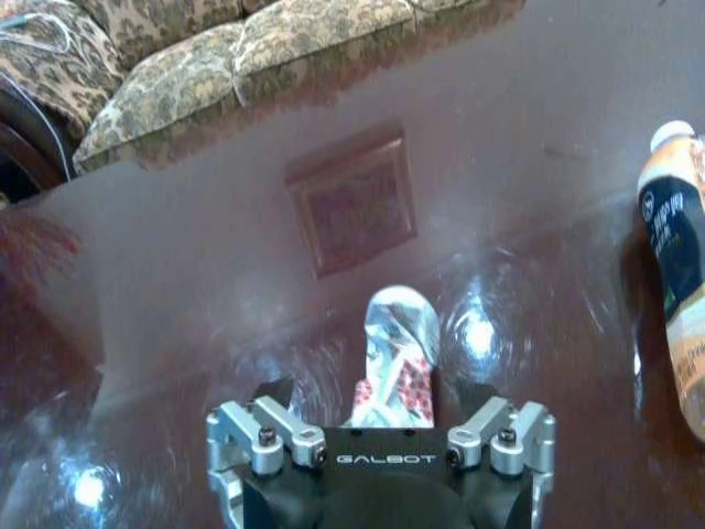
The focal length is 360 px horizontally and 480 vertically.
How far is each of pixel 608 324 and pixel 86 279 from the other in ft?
2.07

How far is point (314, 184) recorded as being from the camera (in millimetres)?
500

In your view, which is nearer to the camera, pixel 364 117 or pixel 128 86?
pixel 364 117

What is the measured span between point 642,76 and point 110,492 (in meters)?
0.69

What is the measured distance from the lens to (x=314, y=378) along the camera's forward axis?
0.32 metres

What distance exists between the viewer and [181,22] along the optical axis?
1.42 m

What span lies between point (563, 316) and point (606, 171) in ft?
0.54

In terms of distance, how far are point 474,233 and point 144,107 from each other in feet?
3.53

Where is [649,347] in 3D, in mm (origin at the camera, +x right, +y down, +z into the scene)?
(221, 44, 267)

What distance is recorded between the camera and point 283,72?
1029 millimetres

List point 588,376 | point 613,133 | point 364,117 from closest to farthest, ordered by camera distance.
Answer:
1. point 588,376
2. point 613,133
3. point 364,117

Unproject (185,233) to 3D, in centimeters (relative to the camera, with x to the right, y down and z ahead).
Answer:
(-24.3, -3.9, 51.0)

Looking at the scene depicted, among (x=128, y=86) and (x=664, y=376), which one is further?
(x=128, y=86)

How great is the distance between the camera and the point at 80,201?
0.66 m

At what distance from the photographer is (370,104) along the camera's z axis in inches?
23.35

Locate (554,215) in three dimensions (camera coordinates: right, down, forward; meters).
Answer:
(0.202, -0.041, 0.362)

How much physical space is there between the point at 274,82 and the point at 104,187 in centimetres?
52.6

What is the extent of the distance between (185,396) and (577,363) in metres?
0.34

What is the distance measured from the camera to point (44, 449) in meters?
0.35

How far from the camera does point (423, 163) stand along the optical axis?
465 millimetres

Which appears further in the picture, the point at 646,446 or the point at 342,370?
the point at 342,370

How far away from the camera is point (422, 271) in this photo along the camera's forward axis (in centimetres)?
36.3

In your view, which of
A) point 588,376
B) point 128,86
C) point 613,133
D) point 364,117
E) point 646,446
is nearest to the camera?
point 646,446
